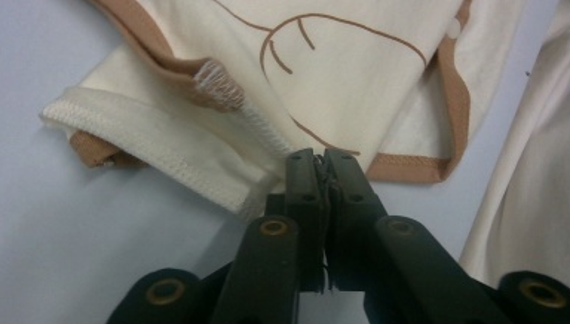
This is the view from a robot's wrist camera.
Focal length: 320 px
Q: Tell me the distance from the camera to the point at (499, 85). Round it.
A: 14 centimetres
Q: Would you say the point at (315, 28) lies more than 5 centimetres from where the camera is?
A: Yes
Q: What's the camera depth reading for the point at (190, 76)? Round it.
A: 9 centimetres
